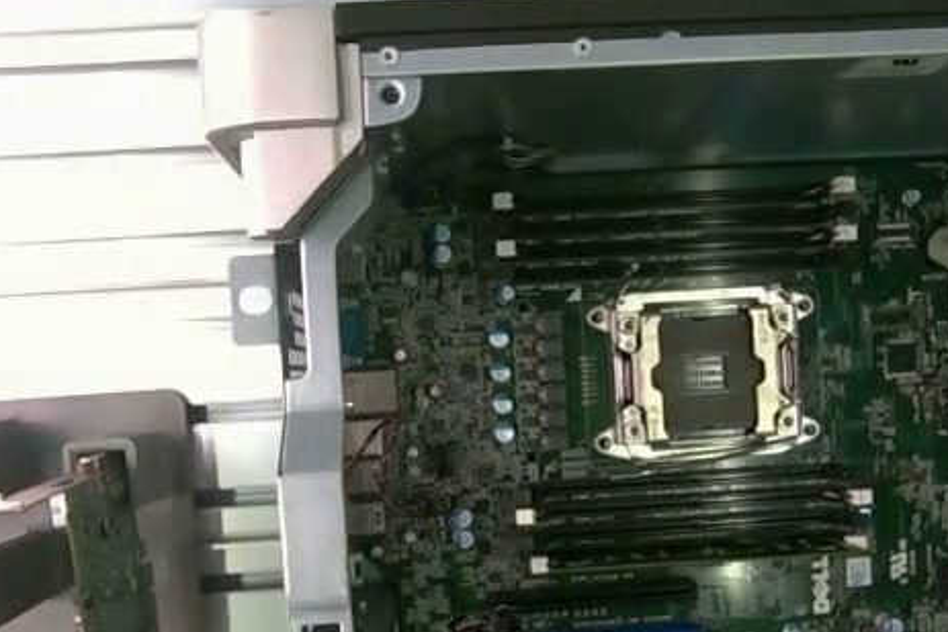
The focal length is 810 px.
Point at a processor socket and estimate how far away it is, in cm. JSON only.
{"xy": [707, 373], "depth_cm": 35.8}
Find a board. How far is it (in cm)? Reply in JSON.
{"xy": [903, 336], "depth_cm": 36.3}
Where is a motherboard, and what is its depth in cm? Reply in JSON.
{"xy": [676, 418], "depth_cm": 35.9}
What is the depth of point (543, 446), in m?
0.36
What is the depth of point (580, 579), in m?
0.36
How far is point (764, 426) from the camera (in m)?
0.36
